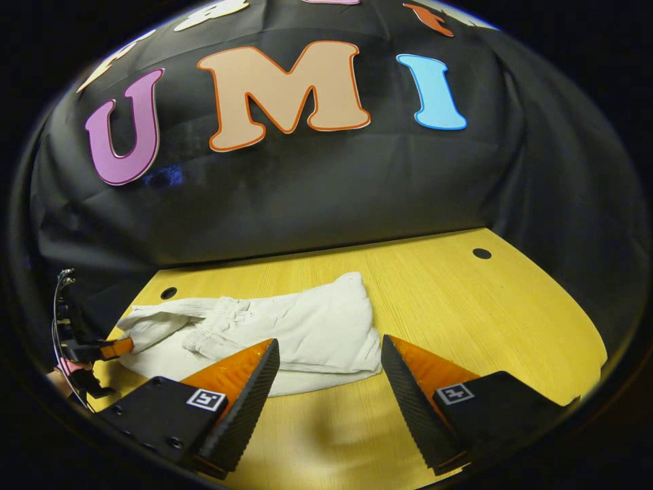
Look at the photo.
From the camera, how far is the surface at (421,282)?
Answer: 46.2 centimeters
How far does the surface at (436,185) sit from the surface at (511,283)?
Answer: 34.9 centimeters
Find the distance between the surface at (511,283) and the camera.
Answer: 38.4 centimeters
